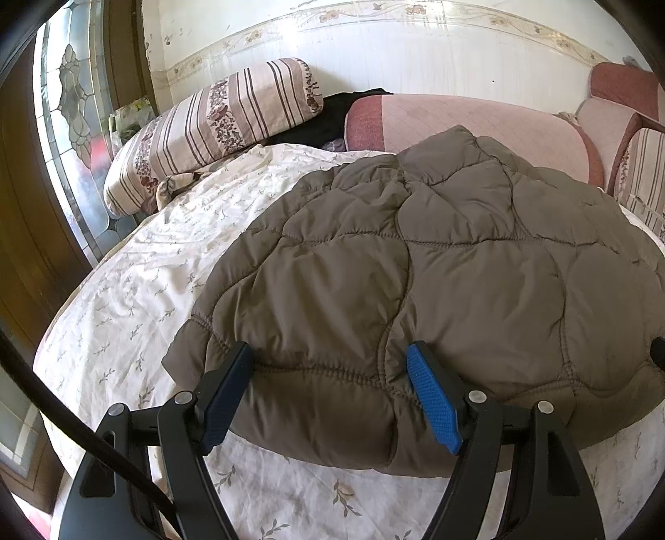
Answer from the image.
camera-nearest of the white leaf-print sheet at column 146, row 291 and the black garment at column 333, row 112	the white leaf-print sheet
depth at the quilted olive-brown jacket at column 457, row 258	13cm
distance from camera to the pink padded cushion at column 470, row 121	48cm
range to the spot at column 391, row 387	10cm
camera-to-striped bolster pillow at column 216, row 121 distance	54cm
